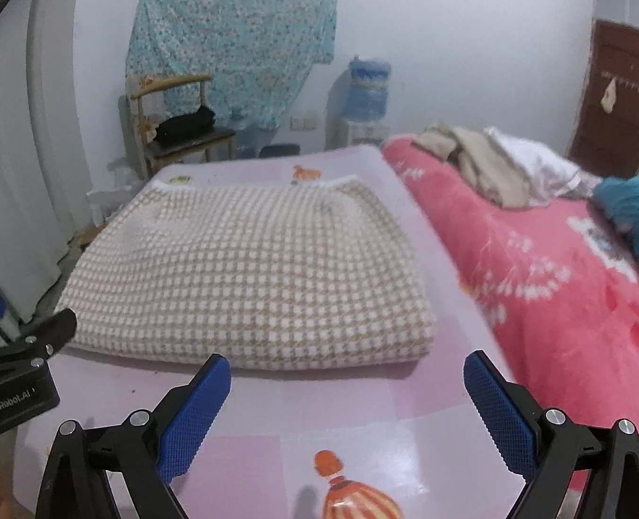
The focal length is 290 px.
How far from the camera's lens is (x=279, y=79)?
1620mm

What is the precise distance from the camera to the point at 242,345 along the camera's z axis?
274 millimetres

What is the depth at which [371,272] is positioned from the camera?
346mm

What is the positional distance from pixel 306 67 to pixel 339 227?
5.527ft

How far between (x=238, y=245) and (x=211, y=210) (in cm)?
12.0

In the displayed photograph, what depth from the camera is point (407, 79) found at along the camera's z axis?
1609 mm

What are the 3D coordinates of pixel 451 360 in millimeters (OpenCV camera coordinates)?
(147, 113, 289)

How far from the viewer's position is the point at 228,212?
424 mm

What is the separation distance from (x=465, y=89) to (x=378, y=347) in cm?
212.7

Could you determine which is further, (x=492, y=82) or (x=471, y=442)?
(x=492, y=82)

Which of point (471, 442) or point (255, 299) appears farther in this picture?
point (255, 299)

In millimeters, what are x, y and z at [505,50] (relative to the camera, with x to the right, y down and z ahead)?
(1312, -1597, 1413)

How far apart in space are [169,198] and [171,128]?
0.948 metres

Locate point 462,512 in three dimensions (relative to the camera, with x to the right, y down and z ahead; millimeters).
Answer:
(122, 226, 162)

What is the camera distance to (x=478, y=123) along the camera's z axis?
1.799m

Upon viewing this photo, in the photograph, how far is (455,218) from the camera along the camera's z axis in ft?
1.567

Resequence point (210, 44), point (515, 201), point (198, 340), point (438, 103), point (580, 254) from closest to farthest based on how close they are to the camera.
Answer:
1. point (198, 340)
2. point (580, 254)
3. point (515, 201)
4. point (210, 44)
5. point (438, 103)

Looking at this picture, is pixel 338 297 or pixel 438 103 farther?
pixel 438 103

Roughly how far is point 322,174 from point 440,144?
1.003 feet

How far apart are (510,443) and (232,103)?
2003 mm

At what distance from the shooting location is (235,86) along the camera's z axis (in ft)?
5.218

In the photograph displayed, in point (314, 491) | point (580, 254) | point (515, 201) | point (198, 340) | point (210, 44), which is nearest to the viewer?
point (314, 491)

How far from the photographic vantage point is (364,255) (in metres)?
0.369
